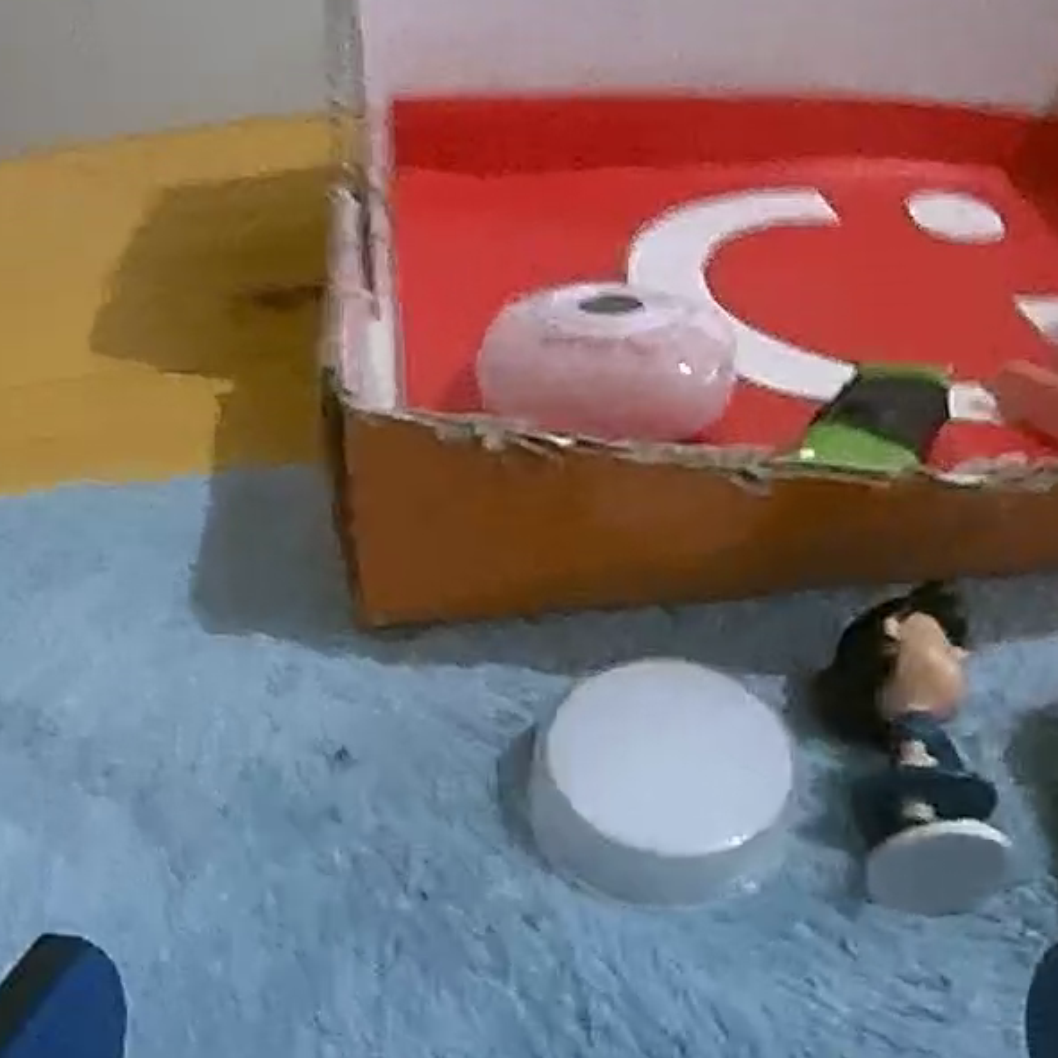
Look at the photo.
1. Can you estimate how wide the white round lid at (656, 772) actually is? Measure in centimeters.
3.6 centimetres.
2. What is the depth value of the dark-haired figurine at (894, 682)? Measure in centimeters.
16.3 centimetres.
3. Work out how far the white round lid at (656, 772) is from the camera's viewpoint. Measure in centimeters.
15.4 centimetres.
